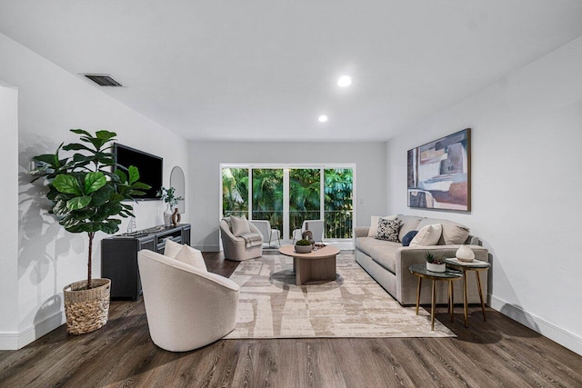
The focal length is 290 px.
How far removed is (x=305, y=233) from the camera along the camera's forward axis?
14.9 feet

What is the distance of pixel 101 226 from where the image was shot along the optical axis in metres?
2.68

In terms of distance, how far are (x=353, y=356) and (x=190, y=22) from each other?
2.81 m

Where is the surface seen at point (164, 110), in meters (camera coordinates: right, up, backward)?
(-1.83, 1.21, -4.22)

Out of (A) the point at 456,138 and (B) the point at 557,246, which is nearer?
(B) the point at 557,246

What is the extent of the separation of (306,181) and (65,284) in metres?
4.96

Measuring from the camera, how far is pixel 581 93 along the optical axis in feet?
7.76

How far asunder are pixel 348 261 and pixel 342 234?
160cm

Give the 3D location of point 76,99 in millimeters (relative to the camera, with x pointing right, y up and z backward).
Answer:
(-2275, 1005, -3100)

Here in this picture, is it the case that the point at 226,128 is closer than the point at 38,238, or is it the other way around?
the point at 38,238

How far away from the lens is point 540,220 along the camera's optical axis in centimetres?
271

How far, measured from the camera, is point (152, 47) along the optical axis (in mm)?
2461

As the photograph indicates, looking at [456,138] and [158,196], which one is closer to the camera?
[456,138]

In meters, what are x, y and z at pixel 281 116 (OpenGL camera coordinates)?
(-0.15, 1.20, -4.53)

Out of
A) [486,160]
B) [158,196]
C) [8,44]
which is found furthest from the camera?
[158,196]

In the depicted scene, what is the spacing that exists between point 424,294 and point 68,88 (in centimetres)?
436

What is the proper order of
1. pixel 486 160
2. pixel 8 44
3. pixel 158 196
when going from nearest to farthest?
pixel 8 44 → pixel 486 160 → pixel 158 196

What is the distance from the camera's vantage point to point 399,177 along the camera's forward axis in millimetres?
5906

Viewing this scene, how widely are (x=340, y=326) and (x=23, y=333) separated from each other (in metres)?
2.75

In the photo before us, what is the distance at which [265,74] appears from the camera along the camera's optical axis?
299 centimetres

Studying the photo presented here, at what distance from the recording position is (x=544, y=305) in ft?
8.76

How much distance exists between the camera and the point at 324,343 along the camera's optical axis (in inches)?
98.5

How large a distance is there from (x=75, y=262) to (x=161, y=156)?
251 cm
